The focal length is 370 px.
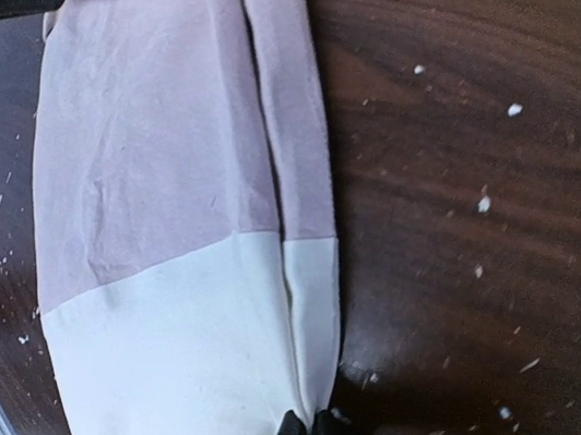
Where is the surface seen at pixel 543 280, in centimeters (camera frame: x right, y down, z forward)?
(5.9, 1.4, 7.1)

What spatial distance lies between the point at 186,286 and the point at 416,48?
0.100m

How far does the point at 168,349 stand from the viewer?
0.390ft

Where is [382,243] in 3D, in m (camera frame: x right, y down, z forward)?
(0.023, 0.007, 0.091)

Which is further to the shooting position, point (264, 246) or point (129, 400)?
point (129, 400)

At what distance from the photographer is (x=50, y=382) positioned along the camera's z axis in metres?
0.162

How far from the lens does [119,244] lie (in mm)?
134

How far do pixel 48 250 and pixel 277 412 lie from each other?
14.7 centimetres

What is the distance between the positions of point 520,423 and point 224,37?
0.467 feet

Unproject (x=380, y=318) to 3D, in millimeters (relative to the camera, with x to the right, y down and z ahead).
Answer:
(23, 25, 89)

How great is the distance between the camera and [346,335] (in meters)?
0.093

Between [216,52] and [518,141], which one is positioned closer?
[518,141]

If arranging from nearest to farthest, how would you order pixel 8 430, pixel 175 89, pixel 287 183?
pixel 287 183, pixel 175 89, pixel 8 430

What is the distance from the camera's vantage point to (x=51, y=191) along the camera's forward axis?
170 mm

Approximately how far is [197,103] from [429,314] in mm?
98

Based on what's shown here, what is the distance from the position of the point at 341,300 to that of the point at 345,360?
1.6 cm

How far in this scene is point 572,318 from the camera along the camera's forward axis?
0.219ft

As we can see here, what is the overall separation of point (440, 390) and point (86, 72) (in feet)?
0.668

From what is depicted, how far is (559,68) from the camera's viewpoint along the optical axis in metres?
0.072

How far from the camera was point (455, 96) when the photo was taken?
3.36 inches

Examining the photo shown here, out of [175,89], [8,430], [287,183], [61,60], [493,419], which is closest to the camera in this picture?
[493,419]

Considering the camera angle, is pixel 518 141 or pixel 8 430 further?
pixel 8 430

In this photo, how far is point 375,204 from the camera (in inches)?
3.65
